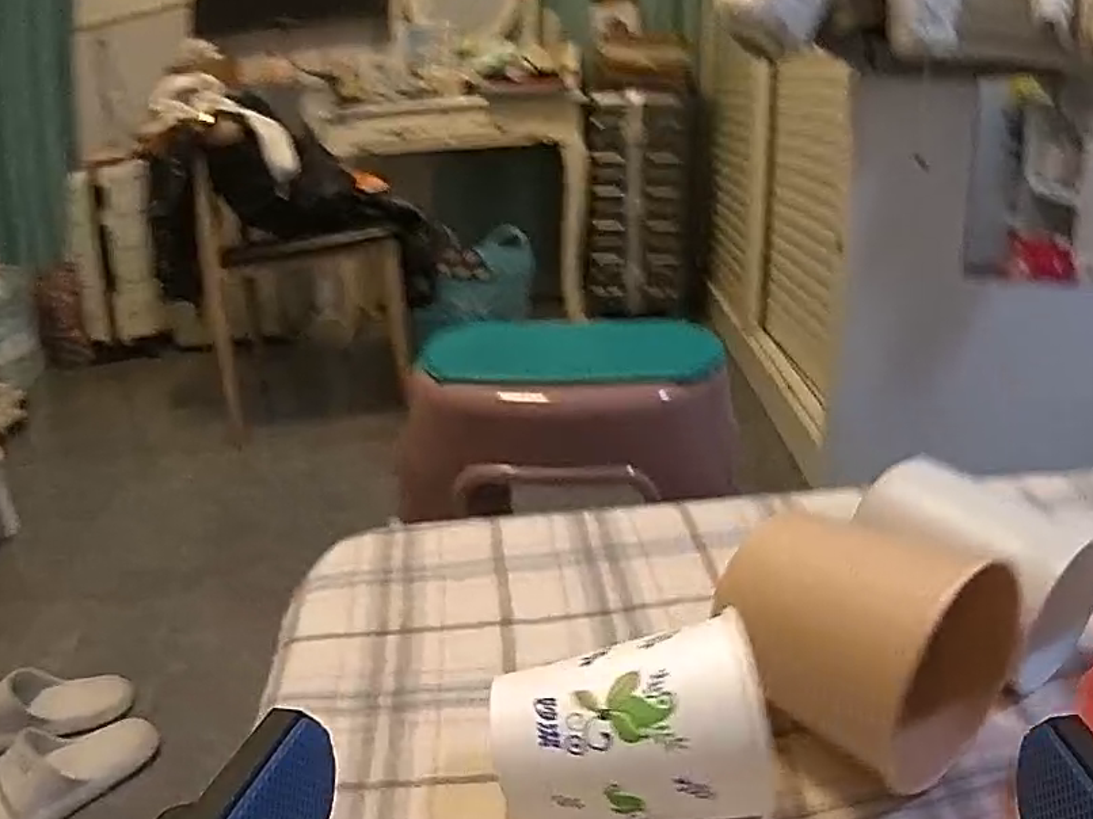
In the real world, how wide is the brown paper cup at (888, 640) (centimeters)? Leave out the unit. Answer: 7.5
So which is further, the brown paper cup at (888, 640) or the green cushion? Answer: green cushion
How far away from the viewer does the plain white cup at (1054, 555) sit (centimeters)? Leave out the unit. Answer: 29.9
